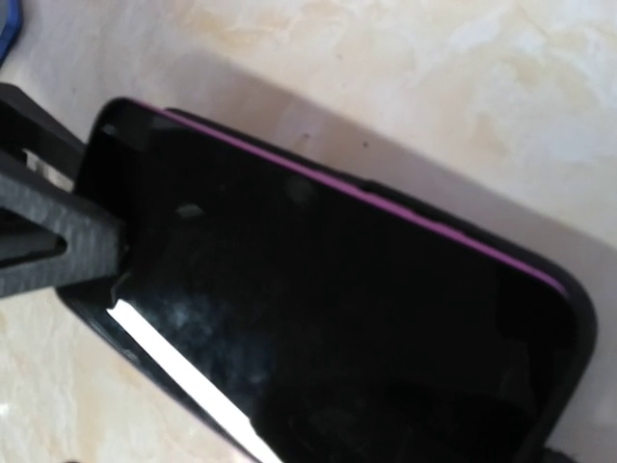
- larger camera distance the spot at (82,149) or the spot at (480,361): the spot at (82,149)
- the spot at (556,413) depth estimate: 8.7 cm
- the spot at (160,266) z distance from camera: 13.2 cm
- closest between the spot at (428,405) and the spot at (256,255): the spot at (428,405)
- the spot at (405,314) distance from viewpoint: 10.3 cm
